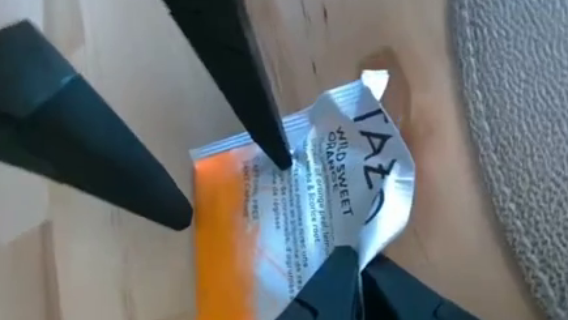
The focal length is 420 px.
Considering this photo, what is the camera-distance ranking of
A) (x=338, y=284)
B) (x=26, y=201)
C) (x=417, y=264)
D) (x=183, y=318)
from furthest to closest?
(x=26, y=201)
(x=183, y=318)
(x=417, y=264)
(x=338, y=284)

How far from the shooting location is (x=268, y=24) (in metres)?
0.142

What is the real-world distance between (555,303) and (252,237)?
0.267 ft

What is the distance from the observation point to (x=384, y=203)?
102 mm

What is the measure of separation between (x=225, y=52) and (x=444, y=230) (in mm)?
67

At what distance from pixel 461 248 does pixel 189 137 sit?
0.323 ft

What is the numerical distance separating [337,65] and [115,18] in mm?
115

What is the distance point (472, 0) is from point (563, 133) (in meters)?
0.041

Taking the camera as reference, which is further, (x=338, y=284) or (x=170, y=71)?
(x=170, y=71)

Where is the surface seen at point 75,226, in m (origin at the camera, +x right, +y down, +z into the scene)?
(-0.087, 0.028, 0.182)

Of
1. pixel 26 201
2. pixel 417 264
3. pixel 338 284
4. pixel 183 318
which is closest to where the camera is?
pixel 338 284

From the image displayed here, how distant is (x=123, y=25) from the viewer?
0.187 metres

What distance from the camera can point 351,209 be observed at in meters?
0.110

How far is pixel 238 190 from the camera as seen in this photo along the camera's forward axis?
5.32 inches

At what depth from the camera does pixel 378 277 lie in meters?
0.082

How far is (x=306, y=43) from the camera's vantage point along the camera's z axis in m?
0.132

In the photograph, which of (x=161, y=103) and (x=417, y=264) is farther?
(x=161, y=103)

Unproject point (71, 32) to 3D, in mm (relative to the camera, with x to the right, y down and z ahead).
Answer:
(-99, -59, 210)

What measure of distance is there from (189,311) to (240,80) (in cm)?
7.9

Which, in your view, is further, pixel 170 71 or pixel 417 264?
pixel 170 71

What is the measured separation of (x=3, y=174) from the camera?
0.224m

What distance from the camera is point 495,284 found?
0.294 feet

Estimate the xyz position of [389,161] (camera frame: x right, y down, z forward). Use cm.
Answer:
(2.7, 0.0, 10.6)
